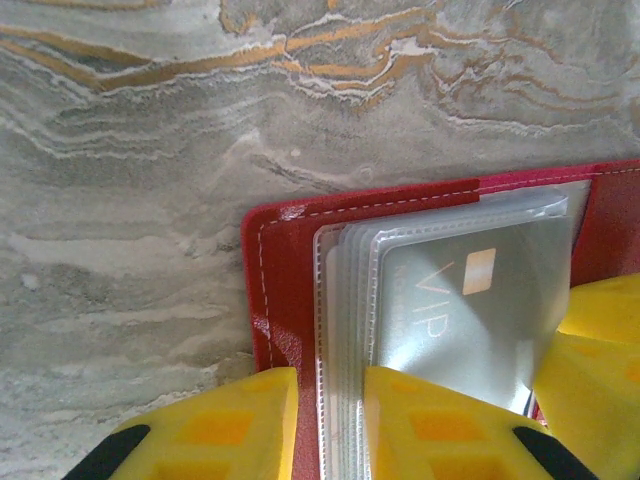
Prompt: Give me the depth of the credit card at (x=450, y=320). [m] Number only.
Response: 0.094

Prompt: Give me the depth of the surface at (x=236, y=355). [m] Number only.
Response: 0.090

Prompt: Give me the depth of the surface at (x=359, y=224). [m] Number only.
Response: 0.084

Prompt: Give me the depth of the surface at (x=348, y=90). [m] Number only.
Response: 0.079

Prompt: Give me the depth of the surface at (x=268, y=248). [m] Number only.
Response: 0.081

